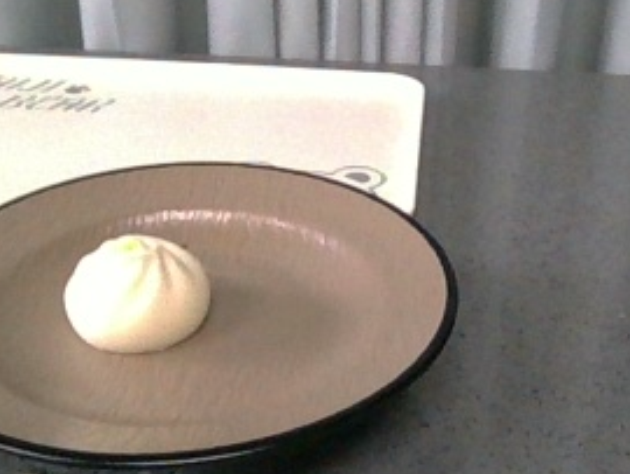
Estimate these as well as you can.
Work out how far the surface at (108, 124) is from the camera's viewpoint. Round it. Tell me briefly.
Estimated at 67 cm.
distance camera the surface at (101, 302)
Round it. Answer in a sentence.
That's 37 cm.
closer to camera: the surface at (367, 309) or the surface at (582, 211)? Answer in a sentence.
The surface at (367, 309) is the nearer one.
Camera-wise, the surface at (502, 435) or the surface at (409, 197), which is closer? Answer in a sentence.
The surface at (502, 435) is the nearer one.
